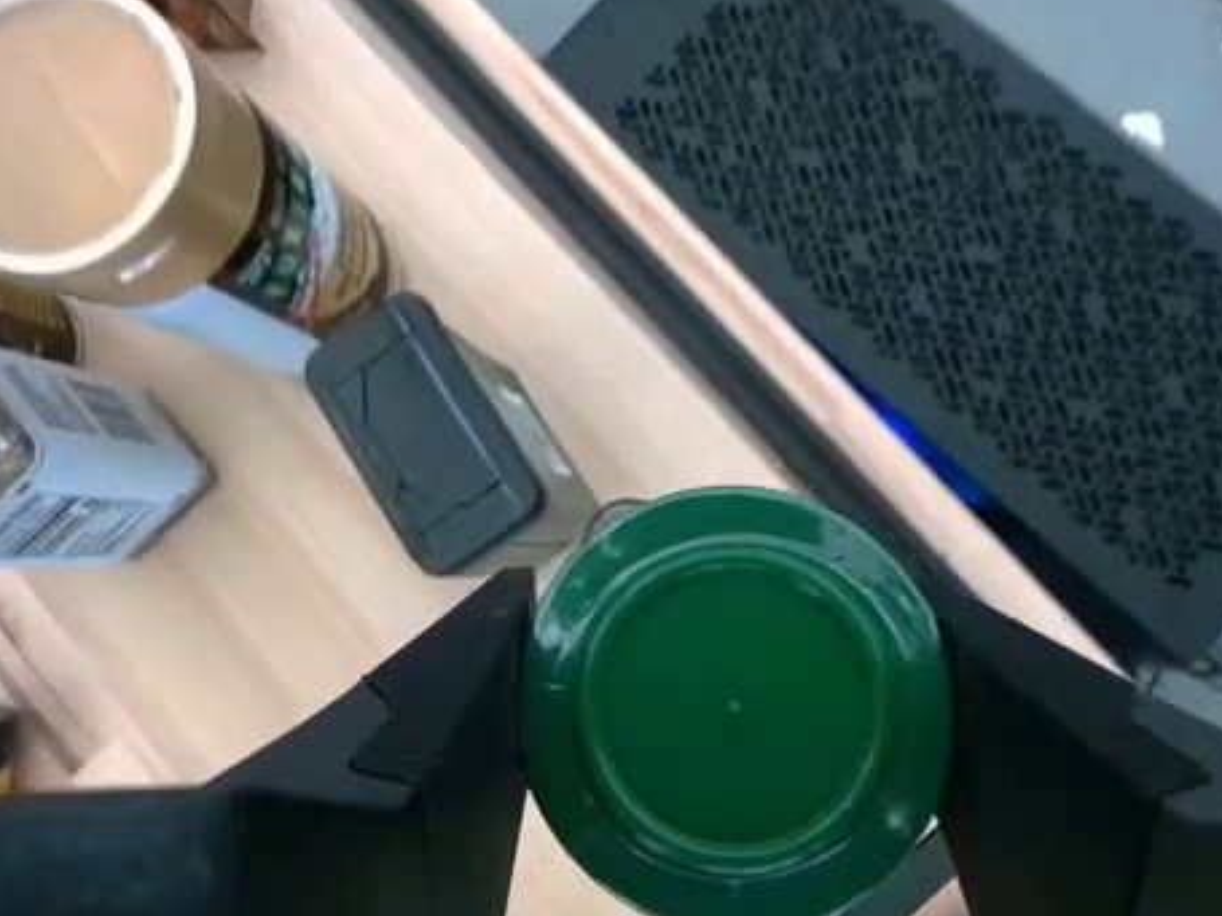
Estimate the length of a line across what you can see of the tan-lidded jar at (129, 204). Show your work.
Real span ≈ 5.1 cm
Edge pixels: (53, 286), (235, 92)
Span in pixels = √((235 - 53)² + (286 - 92)²) = 266 px
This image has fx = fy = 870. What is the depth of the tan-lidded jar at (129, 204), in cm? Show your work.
Distance from the camera = focal length · real span / span in pixels = 870 · 5.1 / 266 = 16.7 cm
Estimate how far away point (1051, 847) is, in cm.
7.1
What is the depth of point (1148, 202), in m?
0.566
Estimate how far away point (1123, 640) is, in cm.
54.9
